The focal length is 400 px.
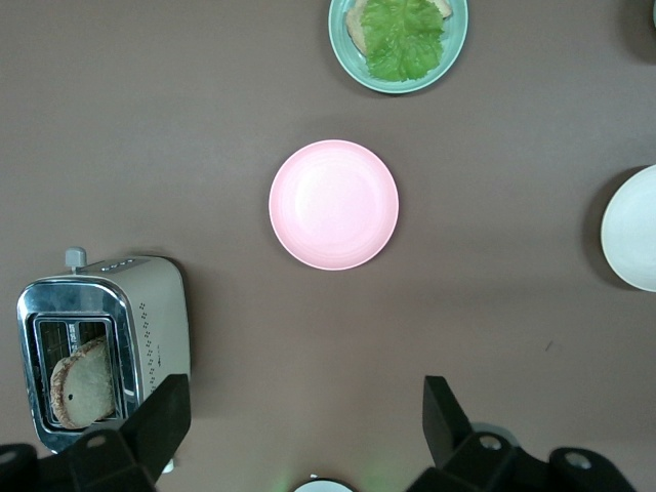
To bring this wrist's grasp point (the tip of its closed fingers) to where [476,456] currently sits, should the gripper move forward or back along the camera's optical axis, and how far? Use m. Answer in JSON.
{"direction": "back", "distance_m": 0.065}

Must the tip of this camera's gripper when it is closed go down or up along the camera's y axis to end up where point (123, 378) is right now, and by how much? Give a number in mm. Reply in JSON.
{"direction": "down", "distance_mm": 102}

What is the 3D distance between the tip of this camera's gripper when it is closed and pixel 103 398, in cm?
46.8

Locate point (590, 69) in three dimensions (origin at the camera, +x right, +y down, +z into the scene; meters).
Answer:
(0.387, -0.270, 0.587)

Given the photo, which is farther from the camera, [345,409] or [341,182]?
[345,409]

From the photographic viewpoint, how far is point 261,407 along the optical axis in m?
0.70

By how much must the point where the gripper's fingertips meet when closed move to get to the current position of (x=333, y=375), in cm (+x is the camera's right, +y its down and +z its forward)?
(1.4, 15.3, 51.7)

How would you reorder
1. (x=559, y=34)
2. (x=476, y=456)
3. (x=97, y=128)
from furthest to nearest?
(x=97, y=128), (x=559, y=34), (x=476, y=456)

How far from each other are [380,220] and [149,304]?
0.36 meters

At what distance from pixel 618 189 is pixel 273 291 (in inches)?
21.84

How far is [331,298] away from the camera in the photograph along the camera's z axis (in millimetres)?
661

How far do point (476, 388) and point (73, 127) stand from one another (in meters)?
0.79

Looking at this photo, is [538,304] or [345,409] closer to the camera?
[538,304]

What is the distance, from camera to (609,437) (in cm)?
67.6

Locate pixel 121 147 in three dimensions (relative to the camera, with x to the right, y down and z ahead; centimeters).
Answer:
(-33.9, -16.7, 63.7)

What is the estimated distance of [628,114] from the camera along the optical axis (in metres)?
0.59

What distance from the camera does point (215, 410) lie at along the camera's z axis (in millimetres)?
703

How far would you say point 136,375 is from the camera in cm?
50.3

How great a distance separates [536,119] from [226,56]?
1.593 feet

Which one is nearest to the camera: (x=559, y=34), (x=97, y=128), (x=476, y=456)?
(x=476, y=456)

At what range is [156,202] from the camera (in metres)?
0.65

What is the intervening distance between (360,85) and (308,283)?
0.32 m

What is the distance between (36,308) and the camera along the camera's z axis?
1.602ft

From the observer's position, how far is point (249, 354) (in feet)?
2.24

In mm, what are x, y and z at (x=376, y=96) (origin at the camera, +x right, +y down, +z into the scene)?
(70, -236, 608)

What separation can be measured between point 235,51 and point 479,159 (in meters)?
0.41

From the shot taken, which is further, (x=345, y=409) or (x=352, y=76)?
(x=345, y=409)
